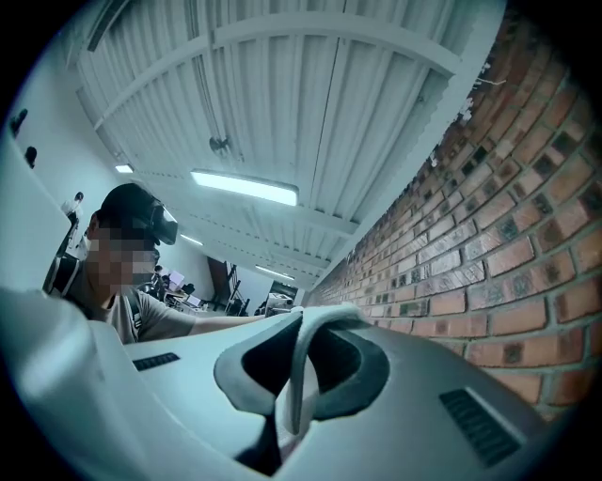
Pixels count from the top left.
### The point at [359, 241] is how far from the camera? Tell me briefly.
Measured from the camera, the point at [359, 241] is 1.24 meters away.

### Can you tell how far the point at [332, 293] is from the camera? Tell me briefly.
The depth of the point at [332, 293] is 1.62 meters.

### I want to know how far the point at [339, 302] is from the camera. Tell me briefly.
From where the picture was taken, the point at [339, 302] is about 1.24 meters away.

